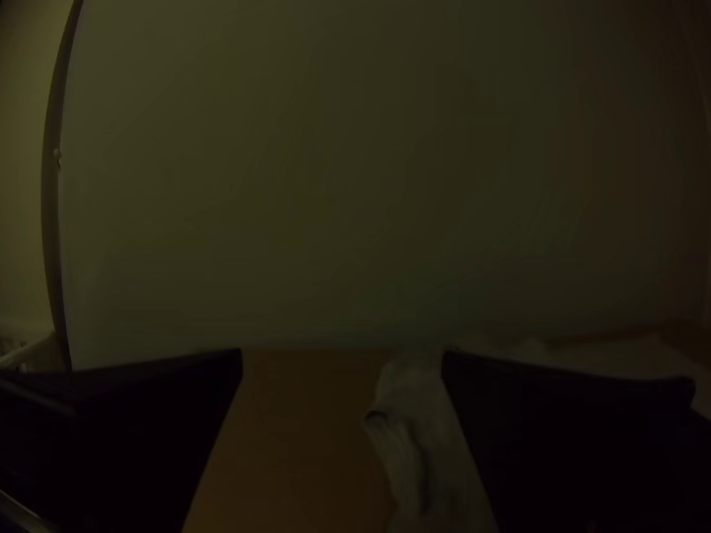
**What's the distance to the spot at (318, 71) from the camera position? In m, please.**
0.519 meters

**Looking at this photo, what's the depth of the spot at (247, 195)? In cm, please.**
54.8 centimeters

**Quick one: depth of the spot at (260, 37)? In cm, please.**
49.8 centimeters

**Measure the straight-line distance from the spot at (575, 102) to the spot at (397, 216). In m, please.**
0.485 meters

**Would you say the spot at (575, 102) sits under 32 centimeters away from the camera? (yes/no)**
no

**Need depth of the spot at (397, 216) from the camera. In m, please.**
0.572 meters

